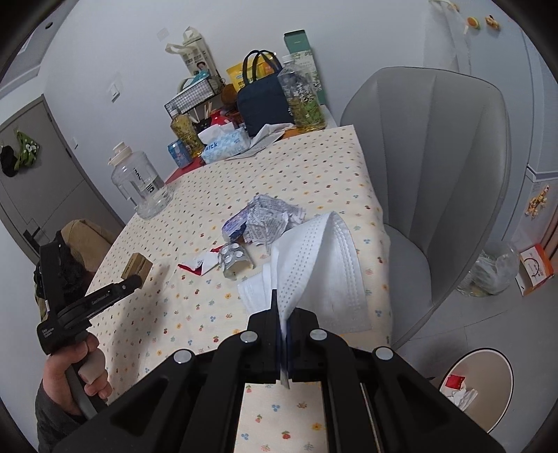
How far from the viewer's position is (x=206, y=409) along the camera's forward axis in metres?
0.042

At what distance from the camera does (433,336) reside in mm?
651

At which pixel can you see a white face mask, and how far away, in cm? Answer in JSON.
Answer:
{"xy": [324, 265], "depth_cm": 13.7}

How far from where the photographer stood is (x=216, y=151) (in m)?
0.564

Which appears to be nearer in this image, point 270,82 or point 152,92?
point 270,82

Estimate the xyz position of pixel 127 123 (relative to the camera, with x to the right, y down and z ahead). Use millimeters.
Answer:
(-917, -699, 910)

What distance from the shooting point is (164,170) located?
1.148 meters

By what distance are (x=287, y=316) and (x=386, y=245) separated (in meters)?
0.199

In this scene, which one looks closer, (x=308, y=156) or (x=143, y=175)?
(x=308, y=156)

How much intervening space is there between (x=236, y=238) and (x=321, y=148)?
286 mm

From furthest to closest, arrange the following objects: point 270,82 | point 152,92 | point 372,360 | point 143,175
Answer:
point 152,92, point 270,82, point 143,175, point 372,360

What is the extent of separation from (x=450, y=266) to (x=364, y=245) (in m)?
0.288

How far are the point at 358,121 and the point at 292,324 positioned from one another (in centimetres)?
55.8

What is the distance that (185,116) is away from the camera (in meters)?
0.711

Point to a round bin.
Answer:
[506, 394]

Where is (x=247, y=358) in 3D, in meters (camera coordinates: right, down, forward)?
(-0.012, 0.045, 0.071)

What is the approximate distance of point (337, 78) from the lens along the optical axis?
709 millimetres

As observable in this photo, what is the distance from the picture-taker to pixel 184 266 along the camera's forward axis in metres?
0.290

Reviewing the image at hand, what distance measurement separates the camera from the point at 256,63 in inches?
22.18
